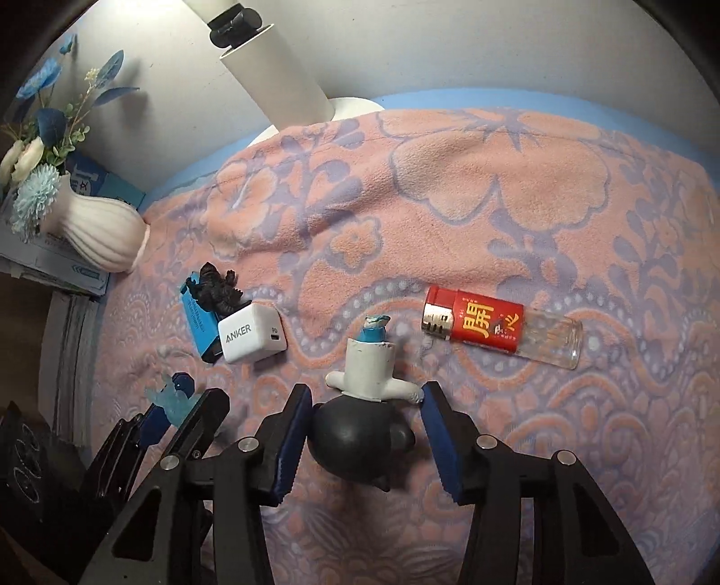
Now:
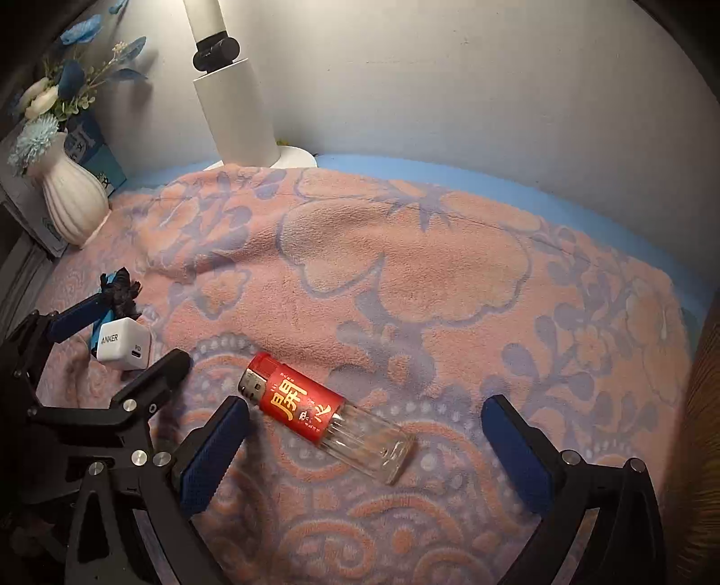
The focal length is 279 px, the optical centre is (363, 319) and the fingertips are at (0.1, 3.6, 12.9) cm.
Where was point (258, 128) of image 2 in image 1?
[305, 86]
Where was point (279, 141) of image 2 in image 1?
[327, 95]
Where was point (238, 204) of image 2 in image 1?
[325, 159]
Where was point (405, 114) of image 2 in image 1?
[444, 48]
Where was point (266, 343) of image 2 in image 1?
[431, 277]
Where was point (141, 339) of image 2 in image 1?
[273, 321]
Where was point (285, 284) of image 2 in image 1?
[420, 220]
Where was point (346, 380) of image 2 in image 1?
[511, 290]
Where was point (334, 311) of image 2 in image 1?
[477, 234]
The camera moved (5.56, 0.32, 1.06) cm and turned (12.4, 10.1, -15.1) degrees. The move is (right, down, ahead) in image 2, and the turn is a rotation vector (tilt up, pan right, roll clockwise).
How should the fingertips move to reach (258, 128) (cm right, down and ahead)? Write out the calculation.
In image 1: (305, 86)
Lens distortion: too large to triangulate
Depth by eye ≈ 17.0 cm
Right of the camera ≈ -8.3 cm
Down from the camera ≈ -15.1 cm
From the fingertips = (right, down, depth) - fingertips = (-8.3, -15.1, 17.0) - (0.1, 3.6, 12.9) = (-8.4, -18.7, 4.1) cm
Between the fingers? no
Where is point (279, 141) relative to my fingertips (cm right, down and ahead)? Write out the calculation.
In image 1: (327, 95)
Lens distortion: too large to triangulate
Depth by eye ≈ 24.1 cm
Right of the camera ≈ -8.9 cm
Down from the camera ≈ -18.8 cm
From the fingertips = (right, down, depth) - fingertips = (-8.9, -18.8, 24.1) - (0.1, 3.6, 12.9) = (-9.0, -22.4, 11.2) cm
Between the fingers? no
